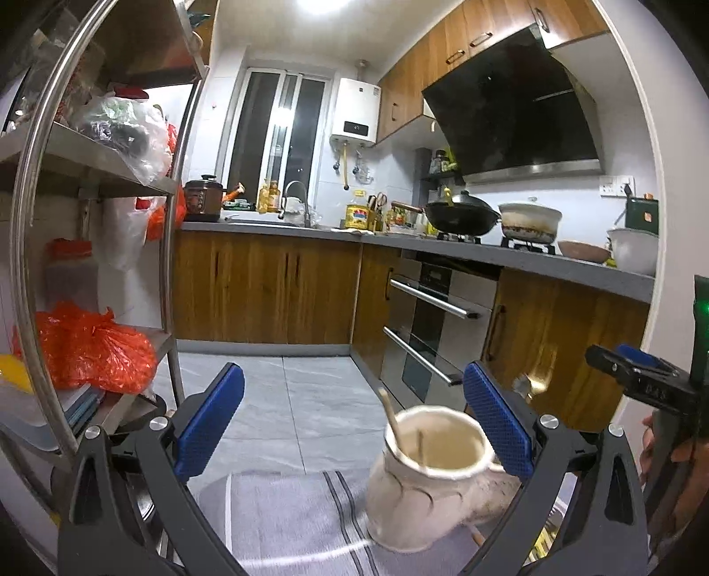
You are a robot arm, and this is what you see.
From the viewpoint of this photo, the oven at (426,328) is 94.5 cm away.
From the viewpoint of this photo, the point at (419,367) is 96.4 cm away.
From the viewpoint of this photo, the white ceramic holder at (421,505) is 14.0 cm away.
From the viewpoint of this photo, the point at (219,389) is 8.7 cm away.
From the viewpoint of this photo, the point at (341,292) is 163.7 cm away.
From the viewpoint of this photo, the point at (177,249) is 129.0 cm away.
